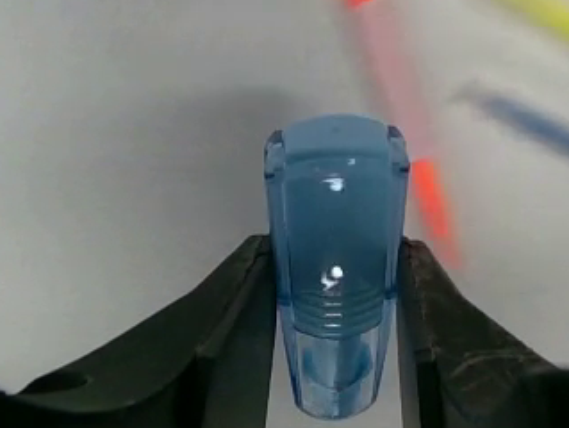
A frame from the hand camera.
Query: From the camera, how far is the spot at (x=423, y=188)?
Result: The camera is 20.7 cm from the spot at (x=423, y=188).
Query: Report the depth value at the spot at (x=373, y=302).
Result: Its depth is about 14.2 cm.
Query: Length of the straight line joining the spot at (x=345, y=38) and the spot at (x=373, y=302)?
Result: Straight line: 7.9 cm.
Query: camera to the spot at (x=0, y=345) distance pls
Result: Close to 23.0 cm.
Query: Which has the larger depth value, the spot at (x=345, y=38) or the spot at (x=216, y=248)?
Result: The spot at (x=216, y=248) is further.
